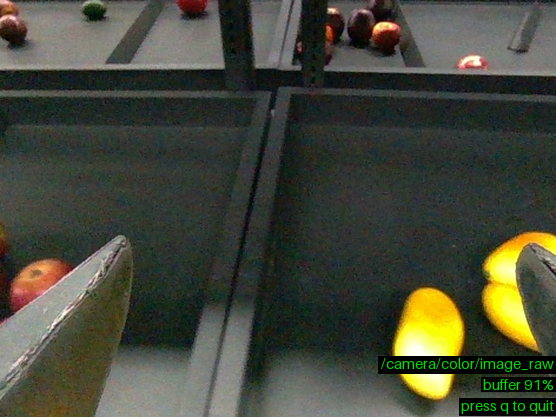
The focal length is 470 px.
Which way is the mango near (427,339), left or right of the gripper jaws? right
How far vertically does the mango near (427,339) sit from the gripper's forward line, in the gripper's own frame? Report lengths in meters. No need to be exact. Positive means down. 0.31
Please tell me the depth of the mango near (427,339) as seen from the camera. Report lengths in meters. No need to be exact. 0.45
